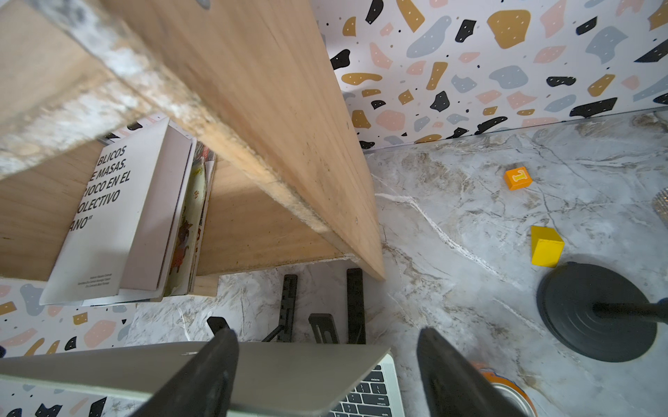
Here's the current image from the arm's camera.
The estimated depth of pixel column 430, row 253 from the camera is 0.415m.
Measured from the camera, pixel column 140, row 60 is 0.057m away.
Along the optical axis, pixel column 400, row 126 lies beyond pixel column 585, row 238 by 0.138m.
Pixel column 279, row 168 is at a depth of 0.108m.
